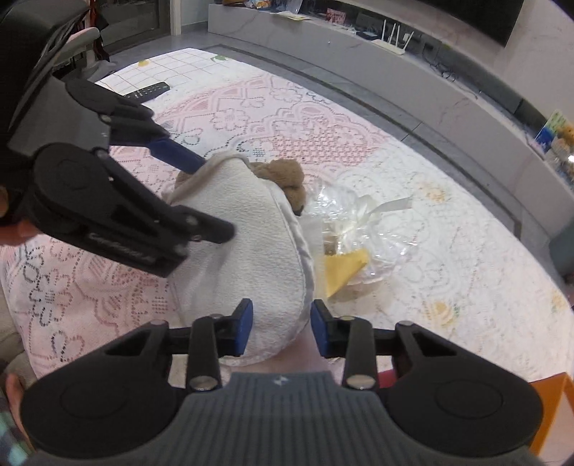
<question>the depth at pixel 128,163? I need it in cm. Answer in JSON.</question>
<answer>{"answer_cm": 31.5}</answer>
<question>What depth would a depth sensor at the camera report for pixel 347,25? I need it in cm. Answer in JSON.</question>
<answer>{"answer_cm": 137.8}</answer>
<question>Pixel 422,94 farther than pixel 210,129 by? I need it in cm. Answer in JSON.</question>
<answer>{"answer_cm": 84.5}</answer>
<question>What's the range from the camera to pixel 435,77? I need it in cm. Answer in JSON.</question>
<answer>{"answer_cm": 109.2}</answer>
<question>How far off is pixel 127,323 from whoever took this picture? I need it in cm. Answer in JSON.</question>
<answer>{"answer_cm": 21.0}</answer>
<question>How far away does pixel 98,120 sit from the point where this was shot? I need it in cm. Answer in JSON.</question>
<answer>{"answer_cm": 13.3}</answer>
